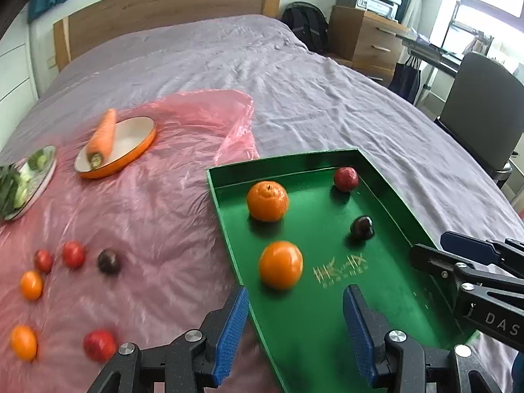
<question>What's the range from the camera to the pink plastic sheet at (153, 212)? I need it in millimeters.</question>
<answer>Roughly 239 mm.</answer>
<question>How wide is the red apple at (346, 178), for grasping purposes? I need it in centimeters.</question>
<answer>Roughly 3.3 cm.</answer>
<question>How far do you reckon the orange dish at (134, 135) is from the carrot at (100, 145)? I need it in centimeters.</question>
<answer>Roughly 7.5 cm.</answer>
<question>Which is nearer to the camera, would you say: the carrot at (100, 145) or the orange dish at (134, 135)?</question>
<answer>The carrot.</answer>
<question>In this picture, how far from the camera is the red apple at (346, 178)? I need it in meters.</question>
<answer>Roughly 0.291 m.</answer>
